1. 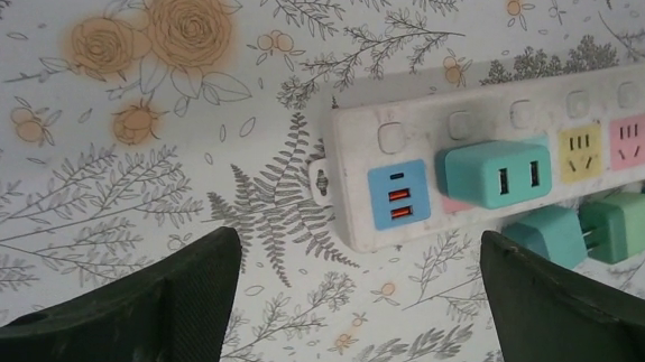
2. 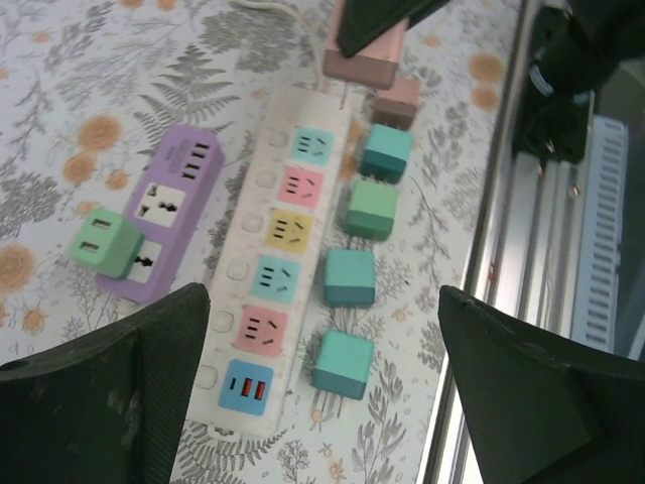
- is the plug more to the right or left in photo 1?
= right
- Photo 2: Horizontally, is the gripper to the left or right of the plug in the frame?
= right
